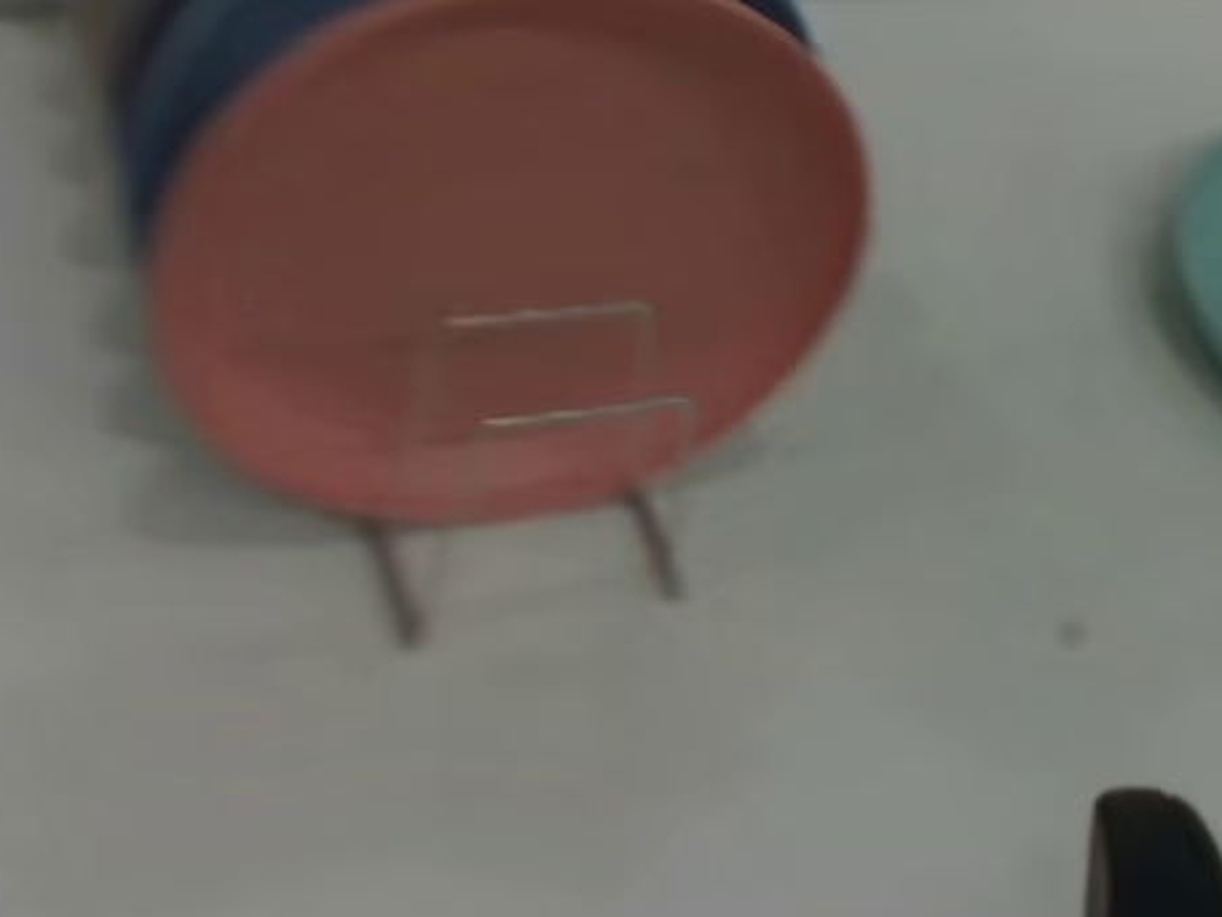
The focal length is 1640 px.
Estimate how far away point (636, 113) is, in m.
0.439
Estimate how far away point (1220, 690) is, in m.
0.559
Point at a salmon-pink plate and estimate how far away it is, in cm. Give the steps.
Pixel: (529, 138)
Opposite edges: (154, 310), (865, 175)
Apparent size = sqrt((865 - 154)^2 + (310 - 175)^2) = 724 px
Actual size ≈ 19.3 cm
Depth = focal length * actual size / apparent size = 1640 * 19.3 / 724 = 43.7 cm
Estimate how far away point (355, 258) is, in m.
0.444
